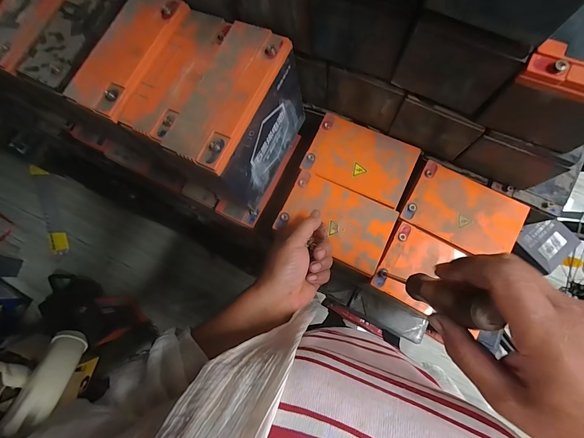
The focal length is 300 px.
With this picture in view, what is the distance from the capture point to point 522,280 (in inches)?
6.71

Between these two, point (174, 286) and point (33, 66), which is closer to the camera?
point (33, 66)

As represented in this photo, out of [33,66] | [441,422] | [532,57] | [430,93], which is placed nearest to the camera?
[441,422]

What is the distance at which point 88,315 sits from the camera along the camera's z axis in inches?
45.51

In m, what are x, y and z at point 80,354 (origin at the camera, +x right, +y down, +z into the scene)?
(-0.753, 0.481, 1.069)

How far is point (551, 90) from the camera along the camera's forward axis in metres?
0.264

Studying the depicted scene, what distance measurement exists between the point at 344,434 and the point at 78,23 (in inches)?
21.06

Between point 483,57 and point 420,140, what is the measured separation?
16.3 cm

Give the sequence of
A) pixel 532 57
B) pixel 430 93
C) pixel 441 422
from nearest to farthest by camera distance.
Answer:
pixel 441 422
pixel 532 57
pixel 430 93

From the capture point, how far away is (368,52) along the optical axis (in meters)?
0.330

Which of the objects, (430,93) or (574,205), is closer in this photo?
(430,93)

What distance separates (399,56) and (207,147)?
22.7 cm

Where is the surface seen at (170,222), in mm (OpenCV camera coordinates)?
(-553, 18, 1370)

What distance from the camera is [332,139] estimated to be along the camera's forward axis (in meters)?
0.452

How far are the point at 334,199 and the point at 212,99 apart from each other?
205 mm

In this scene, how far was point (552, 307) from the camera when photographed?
6.59 inches

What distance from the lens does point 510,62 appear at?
0.265m

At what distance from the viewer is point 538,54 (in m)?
0.253

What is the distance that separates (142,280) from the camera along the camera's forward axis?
4.920 feet

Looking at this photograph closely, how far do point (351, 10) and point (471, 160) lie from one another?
25.8cm

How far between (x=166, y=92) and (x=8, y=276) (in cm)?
172.3

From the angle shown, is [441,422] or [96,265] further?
[96,265]

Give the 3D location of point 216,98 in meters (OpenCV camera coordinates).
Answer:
(-0.087, -0.139, 0.347)
